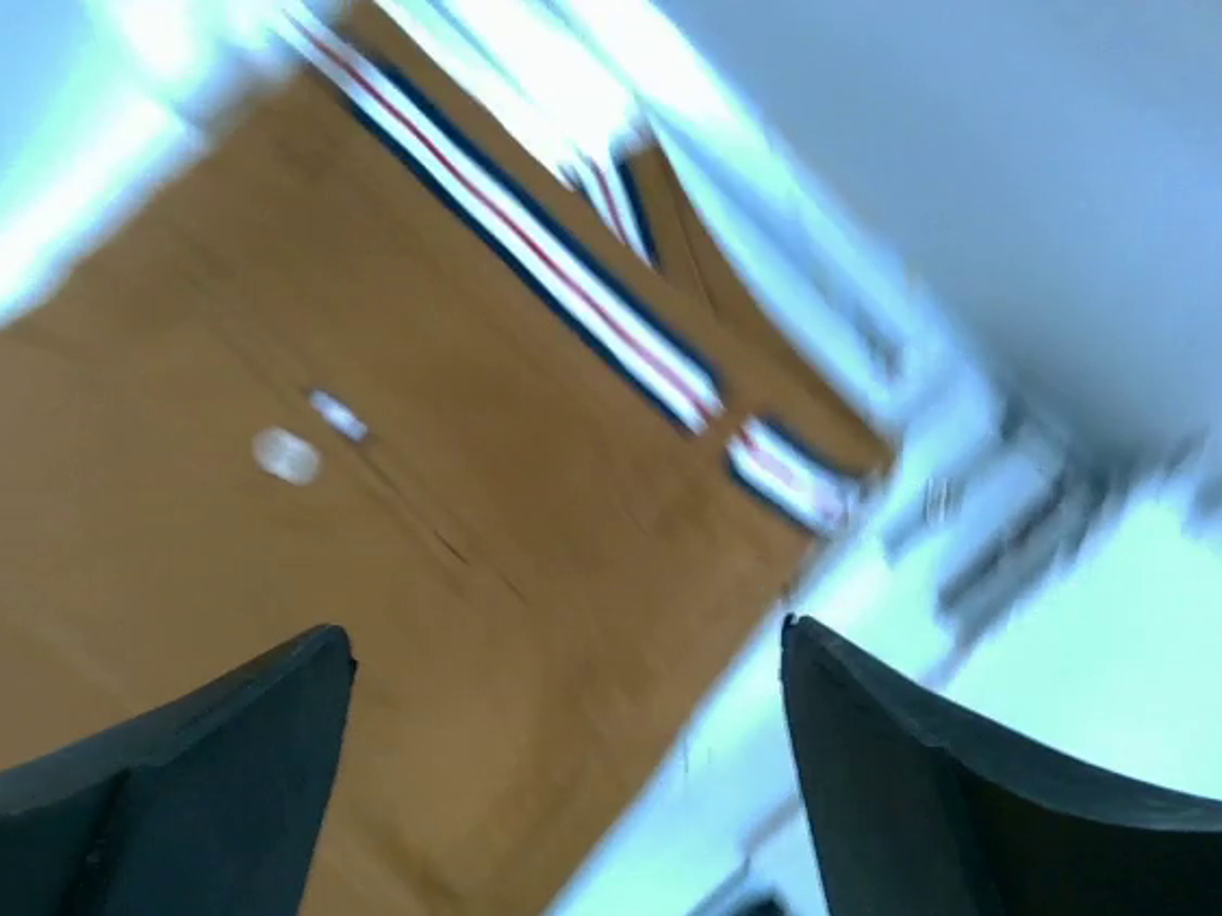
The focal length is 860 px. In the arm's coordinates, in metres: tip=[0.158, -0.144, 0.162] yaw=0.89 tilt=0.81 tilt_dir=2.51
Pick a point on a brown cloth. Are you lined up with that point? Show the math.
Brown cloth: pixel (543, 563)
Going straight down, the gripper lands at: (606, 556)
Gap right in the picture ≈ -0.022 m
Gap up in the picture ≈ -0.002 m
Picture right, in the arm's axes = (cos(yaw), sin(yaw)) = (cos(0.89), sin(0.89)) = (0.629, 0.777)
Picture up, in the arm's axes = (-sin(yaw), cos(yaw)) = (-0.777, 0.629)
Move = gap right · picture right + gap up · picture up = -0.022 · (0.629, 0.777) + (-0.002) · (-0.777, 0.629) = (-0.012, -0.018) m
Goal = tip + move = (0.158, -0.144) + (-0.012, -0.018) = (0.146, -0.162) m
Distance to move = √((-0.012)² + (-0.018)²) = 0.022 m
Lined up (within 0.02 m)? 0.022 ≥ 0.02, so no
